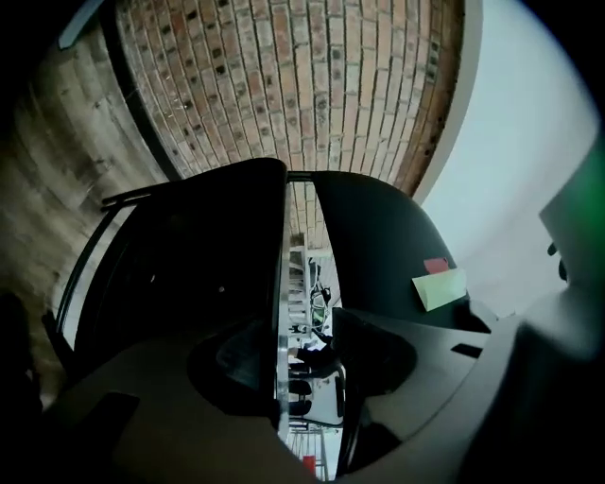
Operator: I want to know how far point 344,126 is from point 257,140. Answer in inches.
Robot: roughly 14 inches
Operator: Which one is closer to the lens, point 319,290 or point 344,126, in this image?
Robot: point 344,126
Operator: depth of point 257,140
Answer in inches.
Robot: roughly 20 inches
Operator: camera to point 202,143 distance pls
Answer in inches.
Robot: roughly 19 inches
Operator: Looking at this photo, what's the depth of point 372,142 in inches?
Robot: roughly 21 inches
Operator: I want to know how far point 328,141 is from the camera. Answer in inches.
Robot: roughly 21 inches
